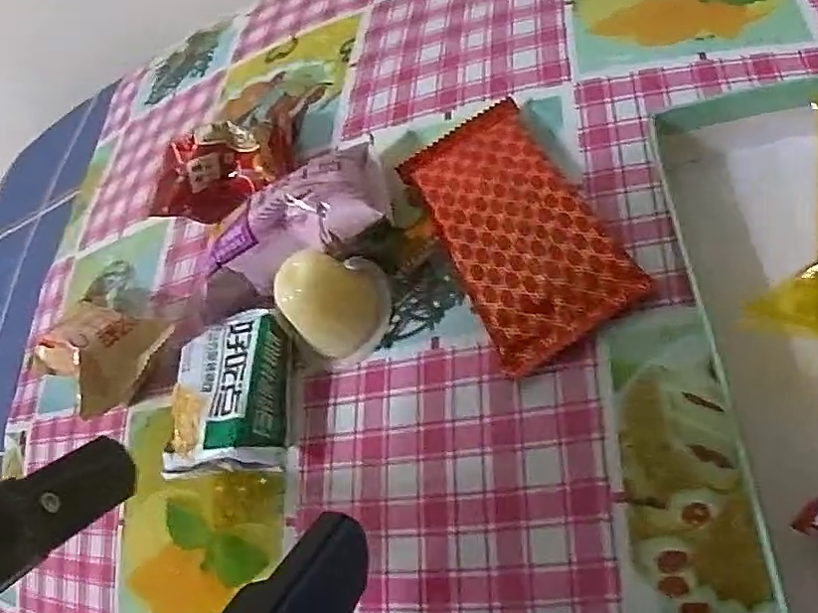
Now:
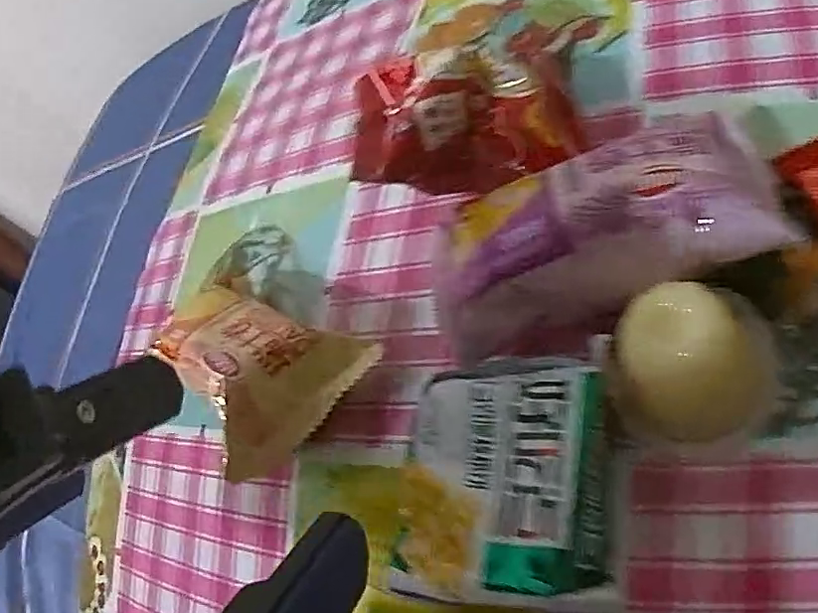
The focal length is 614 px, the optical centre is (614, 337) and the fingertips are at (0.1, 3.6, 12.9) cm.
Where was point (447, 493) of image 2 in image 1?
[191, 396]
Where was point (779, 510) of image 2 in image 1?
[386, 395]
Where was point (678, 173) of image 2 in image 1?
[314, 184]
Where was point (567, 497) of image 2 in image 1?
[246, 387]
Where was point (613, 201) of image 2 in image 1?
[278, 208]
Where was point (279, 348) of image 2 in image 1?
[112, 329]
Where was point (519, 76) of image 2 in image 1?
[249, 137]
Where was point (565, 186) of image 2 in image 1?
[257, 203]
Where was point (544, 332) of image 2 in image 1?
[253, 298]
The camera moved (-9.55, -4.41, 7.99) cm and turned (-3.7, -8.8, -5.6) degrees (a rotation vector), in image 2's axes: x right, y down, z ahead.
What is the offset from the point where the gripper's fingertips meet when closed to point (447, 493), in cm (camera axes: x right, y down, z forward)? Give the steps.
Same point in image 1: (191, 396)
Lens distortion: large, but it mostly cancels out here
Without the rotation = (191, 396) rotated by (3.7, 8.8, 5.6) degrees = (317, 319)
Disparity in y = 319 − 493 = -174 px
Pixels from centre = 319 − 337 = -18 px
Depth = (focal length × move down − pixels from centre × move ahead) / disparity = (614 × (-4.41) − (-18) × 7.99) / (-174) = (-2707.74 − (-143.82)) / (-174) = -2563.92 / (-174) = 14.7 cm
Right of the camera ≈ -4.2 cm
Down from the camera ≈ 3.9 cm
Offset = (right, down, depth) − fingertips = (-4.2, 3.9, 14.7) − (0.1, 3.6, 12.9) = (-4.3, 0.3, 1.8) cm
Between the fingers? no
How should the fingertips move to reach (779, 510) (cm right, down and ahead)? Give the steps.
Same point in image 1: (386, 395)
Lens distortion: too large to triangulate
Depth ≈ 15.0 cm
Right of the camera ≈ 4.2 cm
Down from the camera ≈ 4.5 cm
Offset = (right, down, depth) − fingertips = (4.2, 4.5, 15.0) − (0.1, 3.6, 12.9) = (4.1, 0.9, 2.1) cm
Between the fingers? no
